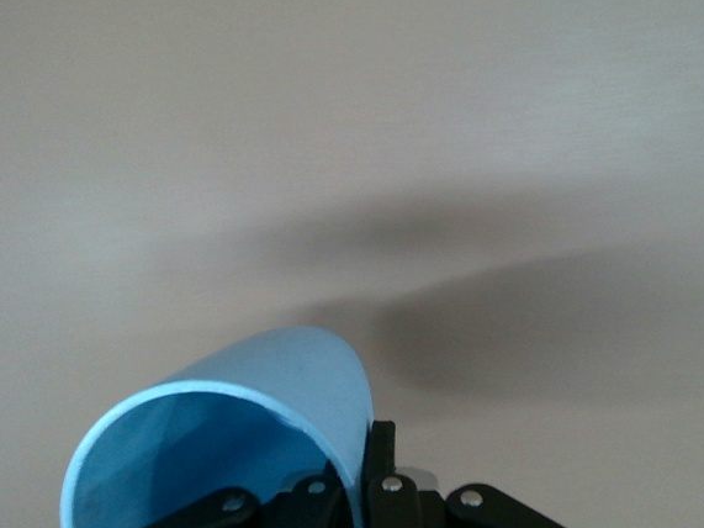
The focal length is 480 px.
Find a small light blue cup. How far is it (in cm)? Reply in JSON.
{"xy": [255, 416], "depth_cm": 21.3}
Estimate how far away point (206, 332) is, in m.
0.28
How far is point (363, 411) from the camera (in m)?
0.16
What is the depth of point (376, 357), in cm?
25.6
